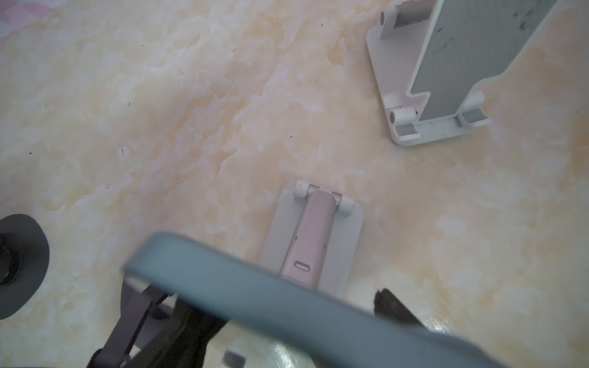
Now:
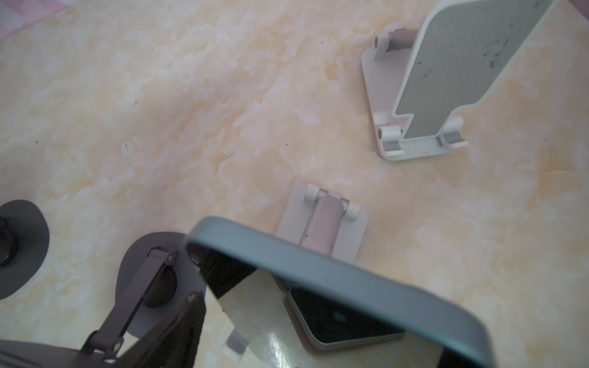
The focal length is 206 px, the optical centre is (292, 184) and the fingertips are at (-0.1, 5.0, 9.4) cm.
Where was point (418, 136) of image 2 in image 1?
[435, 117]
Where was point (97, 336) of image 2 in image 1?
[101, 355]
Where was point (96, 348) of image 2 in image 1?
[101, 367]
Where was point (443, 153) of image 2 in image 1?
[463, 134]
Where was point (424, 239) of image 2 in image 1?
[446, 229]
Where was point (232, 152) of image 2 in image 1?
[234, 149]
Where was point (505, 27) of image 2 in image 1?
out of view
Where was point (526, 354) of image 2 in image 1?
[568, 348]
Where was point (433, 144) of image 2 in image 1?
[451, 125]
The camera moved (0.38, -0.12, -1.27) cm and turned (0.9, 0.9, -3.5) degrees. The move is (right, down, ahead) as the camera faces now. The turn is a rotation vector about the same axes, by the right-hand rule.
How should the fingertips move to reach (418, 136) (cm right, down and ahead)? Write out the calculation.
In image 1: (435, 117)
Lens distortion: small
Without the rotation = (435, 117) rotated by (-0.9, -0.9, 3.5) degrees = (433, 130)
Parallax in x = 433 − 418 = 15 px
Pixels from centre = 433 − 292 = 141 px
Depth = (focal length × move right − pixels from centre × move ahead) ÷ parallax = (206 × 0.38 − 141 × (-1.27)) ÷ 15 = (78.28 − (-179.07)) ÷ 15 = 257.35 ÷ 15 = 17.2 cm
Right of the camera ≈ 10.6 cm
Down from the camera ≈ -3.8 cm
From the fingertips = (right, down, depth) − fingertips = (10.6, -3.8, 17.2) − (-0.1, 5.0, 9.4) = (10.7, -8.8, 7.8) cm
Between the fingers? no
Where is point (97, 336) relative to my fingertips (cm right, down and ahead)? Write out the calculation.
In image 1: (101, 355)
Lens distortion: small
Without the rotation = (101, 355) rotated by (-0.9, -0.9, 3.5) degrees = (82, 351)
Parallax in x = 82 − 97 = -15 px
Pixels from centre = 82 − 292 = -210 px
Depth = (focal length × move right − pixels from centre × move ahead) ÷ parallax = (206 × 0.38 − (-210) × (-1.27)) ÷ (-15) = (78.28 − 266.7) ÷ (-15) = -188.42 ÷ (-15) = 12.6 cm
Right of the camera ≈ -12.0 cm
Down from the camera ≈ 8.7 cm
From the fingertips = (right, down, depth) − fingertips = (-12.0, 8.7, 12.6) − (-0.1, 5.0, 9.4) = (-11.9, 3.7, 3.2) cm
Between the fingers? no
